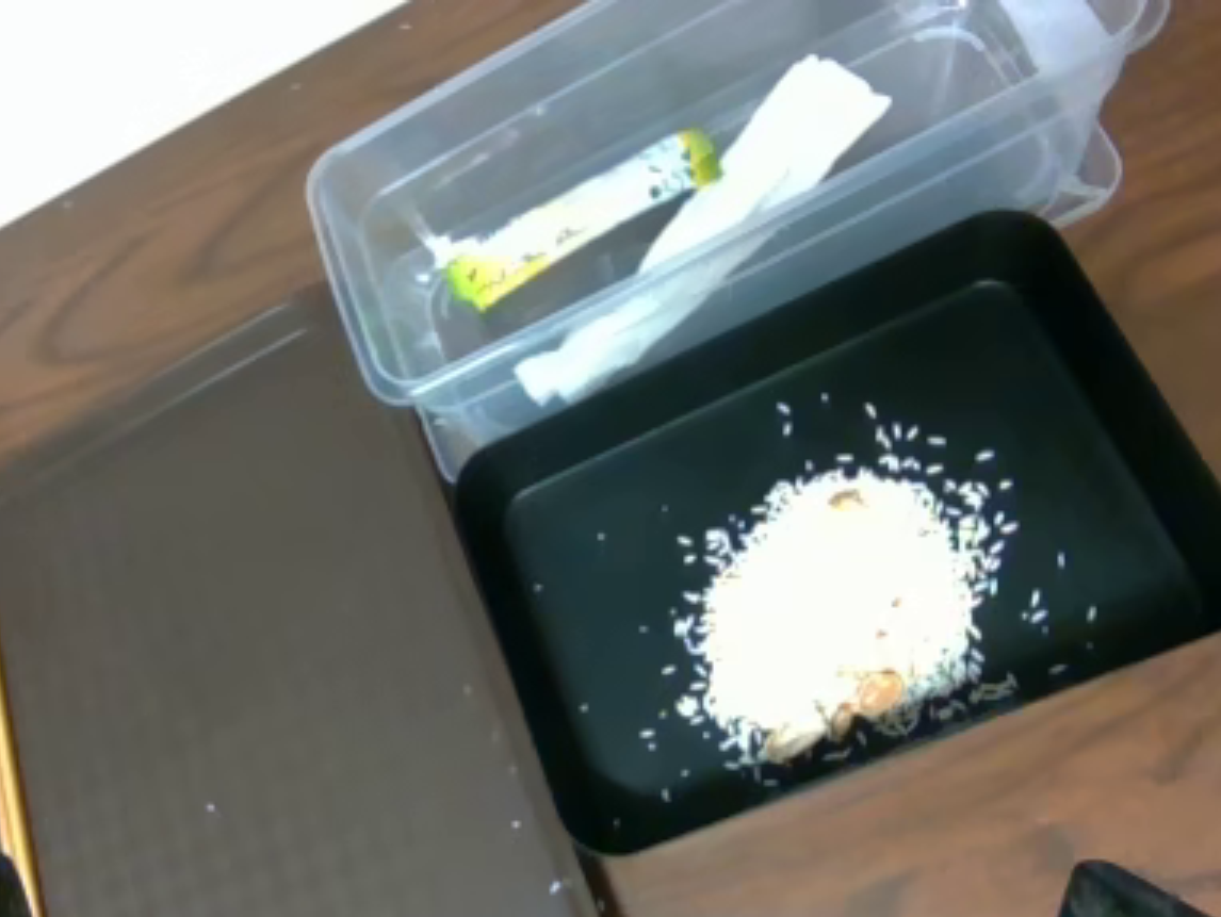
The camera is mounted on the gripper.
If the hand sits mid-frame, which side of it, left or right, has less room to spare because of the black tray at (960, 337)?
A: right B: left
A
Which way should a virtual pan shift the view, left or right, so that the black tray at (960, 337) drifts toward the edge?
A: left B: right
A
